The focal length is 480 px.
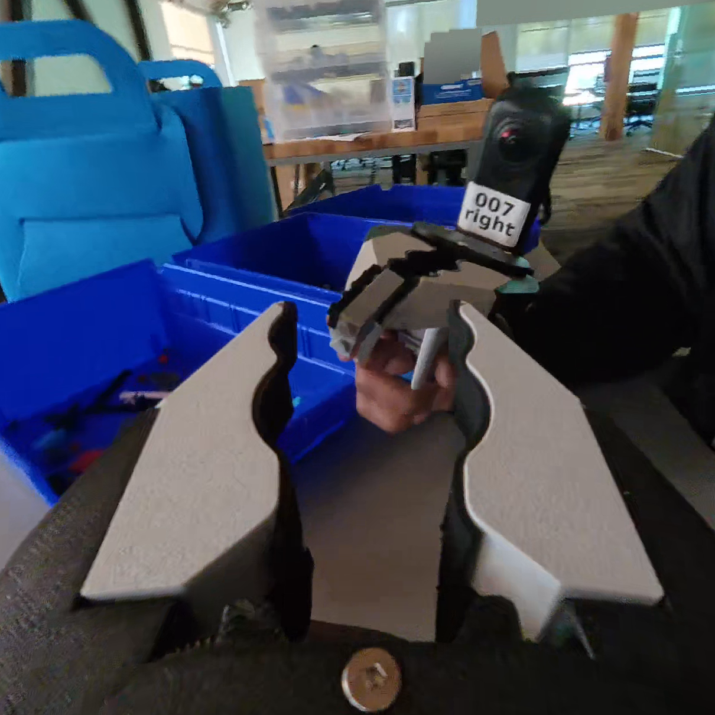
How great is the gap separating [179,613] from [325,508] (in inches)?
10.36

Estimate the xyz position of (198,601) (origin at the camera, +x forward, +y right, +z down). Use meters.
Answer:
(0.064, -0.021, 0.033)

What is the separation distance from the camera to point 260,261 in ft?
2.002

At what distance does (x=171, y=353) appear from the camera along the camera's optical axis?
543mm

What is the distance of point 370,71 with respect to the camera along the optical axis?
61.64 inches

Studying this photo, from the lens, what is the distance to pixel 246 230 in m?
0.603

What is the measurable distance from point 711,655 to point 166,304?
1.747ft

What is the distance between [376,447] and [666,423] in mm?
222

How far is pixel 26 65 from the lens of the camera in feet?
16.313

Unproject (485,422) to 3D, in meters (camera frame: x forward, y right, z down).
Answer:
(0.090, 0.025, 0.013)

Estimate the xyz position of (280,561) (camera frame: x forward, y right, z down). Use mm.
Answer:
(75, -12, 32)

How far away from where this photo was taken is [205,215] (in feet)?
1.872

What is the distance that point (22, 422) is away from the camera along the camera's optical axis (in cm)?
44.5

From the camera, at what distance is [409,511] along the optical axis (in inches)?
12.10

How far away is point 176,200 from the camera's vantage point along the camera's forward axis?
0.550 m
